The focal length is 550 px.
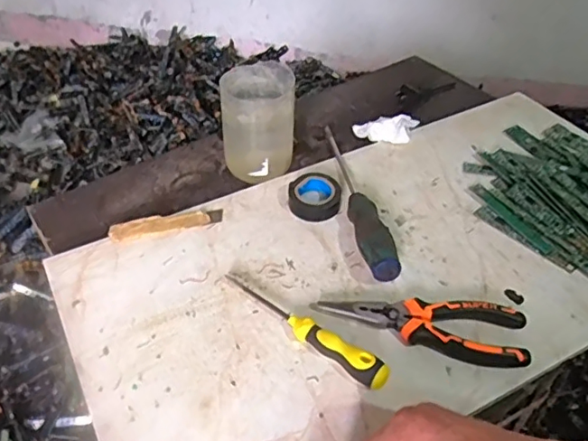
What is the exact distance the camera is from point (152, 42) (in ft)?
4.737

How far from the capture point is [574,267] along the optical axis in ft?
1.630

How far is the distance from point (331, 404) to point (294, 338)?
0.061 meters

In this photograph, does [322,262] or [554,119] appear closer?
[322,262]

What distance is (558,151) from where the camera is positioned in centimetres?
60.3

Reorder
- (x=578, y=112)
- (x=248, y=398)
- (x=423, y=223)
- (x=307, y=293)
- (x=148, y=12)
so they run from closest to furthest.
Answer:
(x=248, y=398) → (x=307, y=293) → (x=423, y=223) → (x=578, y=112) → (x=148, y=12)

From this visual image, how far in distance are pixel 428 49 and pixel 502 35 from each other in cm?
15.6

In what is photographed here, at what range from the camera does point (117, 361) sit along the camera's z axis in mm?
415

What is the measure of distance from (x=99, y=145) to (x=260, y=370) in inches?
38.39

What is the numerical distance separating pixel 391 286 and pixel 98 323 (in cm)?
24.7

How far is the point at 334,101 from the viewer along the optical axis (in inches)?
27.08

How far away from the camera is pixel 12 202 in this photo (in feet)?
3.616

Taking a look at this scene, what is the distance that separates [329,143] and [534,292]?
264 mm

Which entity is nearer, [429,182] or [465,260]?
[465,260]

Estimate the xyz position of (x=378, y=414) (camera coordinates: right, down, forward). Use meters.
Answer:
(0.060, 0.138, 0.398)

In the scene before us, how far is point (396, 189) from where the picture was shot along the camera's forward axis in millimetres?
569

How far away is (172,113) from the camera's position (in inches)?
50.11

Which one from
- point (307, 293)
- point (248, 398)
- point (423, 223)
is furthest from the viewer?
point (423, 223)

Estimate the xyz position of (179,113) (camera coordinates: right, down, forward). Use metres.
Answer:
(-0.267, -0.249, 1.268)

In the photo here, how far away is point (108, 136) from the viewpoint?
126.7cm

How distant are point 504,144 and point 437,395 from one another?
12.45 inches

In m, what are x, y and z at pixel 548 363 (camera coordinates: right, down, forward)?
(0.192, 0.108, 0.431)
